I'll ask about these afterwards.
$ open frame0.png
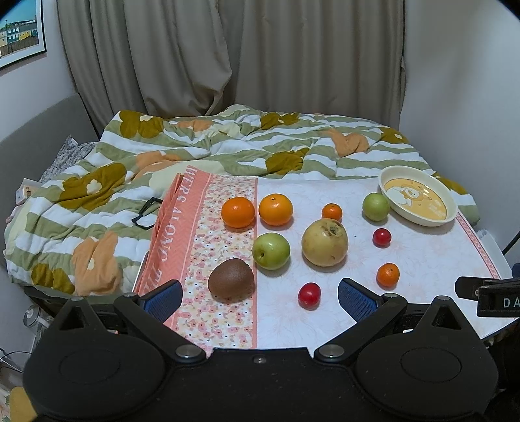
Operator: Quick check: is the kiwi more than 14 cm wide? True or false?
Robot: False
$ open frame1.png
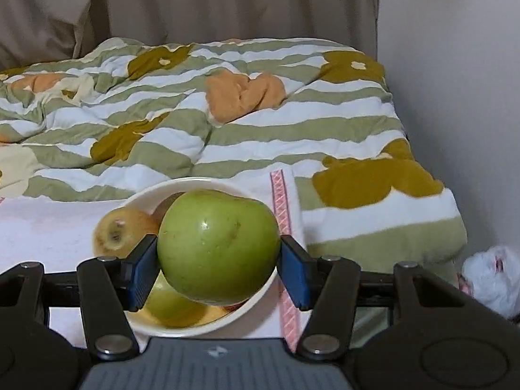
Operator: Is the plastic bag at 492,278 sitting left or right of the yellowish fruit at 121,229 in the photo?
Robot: right
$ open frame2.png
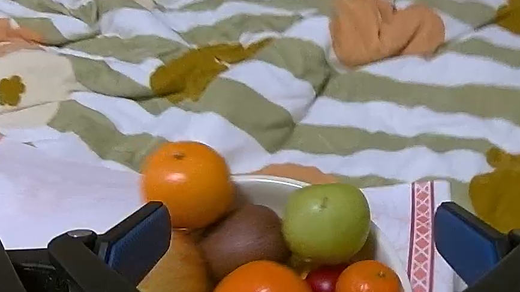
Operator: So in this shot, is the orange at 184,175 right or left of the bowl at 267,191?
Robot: left
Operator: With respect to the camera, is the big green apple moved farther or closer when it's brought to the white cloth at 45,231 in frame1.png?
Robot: farther
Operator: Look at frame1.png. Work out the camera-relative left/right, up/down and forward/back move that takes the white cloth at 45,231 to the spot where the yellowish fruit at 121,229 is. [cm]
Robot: 13.9 to the right, 3.1 up, 10.4 back
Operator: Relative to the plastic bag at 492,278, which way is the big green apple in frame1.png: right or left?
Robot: left
